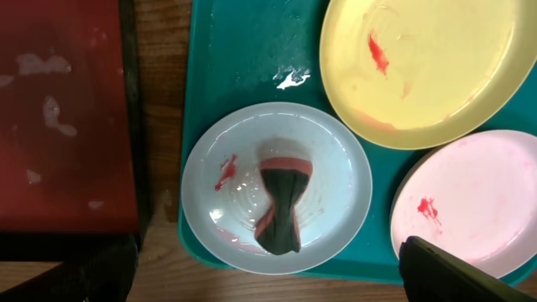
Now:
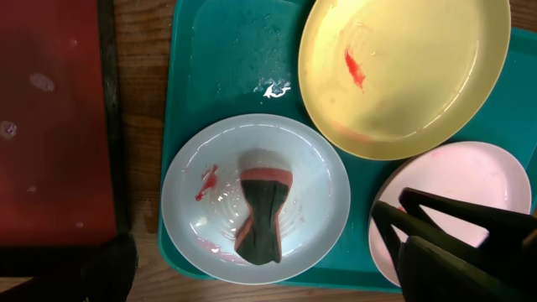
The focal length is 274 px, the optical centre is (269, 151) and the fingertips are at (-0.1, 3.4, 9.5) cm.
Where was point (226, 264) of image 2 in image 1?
[245, 254]
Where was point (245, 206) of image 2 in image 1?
[265, 196]
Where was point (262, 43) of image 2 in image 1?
[281, 29]
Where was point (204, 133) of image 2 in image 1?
[223, 123]
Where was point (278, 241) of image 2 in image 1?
[297, 231]
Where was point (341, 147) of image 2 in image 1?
[363, 136]
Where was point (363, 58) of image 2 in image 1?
[388, 42]
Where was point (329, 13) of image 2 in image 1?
out of view
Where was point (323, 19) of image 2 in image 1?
[346, 2]
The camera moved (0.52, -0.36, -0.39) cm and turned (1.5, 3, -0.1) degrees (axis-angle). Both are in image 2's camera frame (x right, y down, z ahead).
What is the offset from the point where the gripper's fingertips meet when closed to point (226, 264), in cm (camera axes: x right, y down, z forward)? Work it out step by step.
In image 1: (245, 254)
Lens distortion: small
Without the rotation = (245, 254) rotated by (-1.5, -3, 0.1) degrees = (230, 263)
Shift in x = 230 − 226 = 4 px, too small to triangulate
Depth by eye ≈ 29.9 cm
Right of the camera = (x − centre x) × depth ÷ focal length = (226 − 269) × 29.9 ÷ 274 = -4.7 cm
Down from the camera = (y − centre y) × depth ÷ focal length = (264 − 151) × 29.9 ÷ 274 = 12.3 cm
From the fingertips = (right, down, depth) − fingertips = (-4.7, 12.3, 29.9) − (-0.1, 3.4, 9.5) = (-4.6, 8.9, 20.4) cm
Between the fingers? no
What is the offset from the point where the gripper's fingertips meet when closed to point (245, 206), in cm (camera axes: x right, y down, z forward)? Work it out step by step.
In image 1: (265, 196)
Lens distortion: small
Without the rotation = (265, 196) rotated by (-1.5, -3, 0.1) degrees = (250, 203)
Shift in x = 250 − 245 = 5 px, too small to triangulate
Depth by eye ≈ 28.9 cm
Right of the camera = (x − centre x) × depth ÷ focal length = (245 − 269) × 28.9 ÷ 274 = -2.5 cm
Down from the camera = (y − centre y) × depth ÷ focal length = (206 − 151) × 28.9 ÷ 274 = 5.8 cm
From the fingertips = (right, down, depth) − fingertips = (-2.5, 5.8, 28.9) − (-0.1, 3.4, 9.5) = (-2.4, 2.4, 19.4) cm
Between the fingers? no
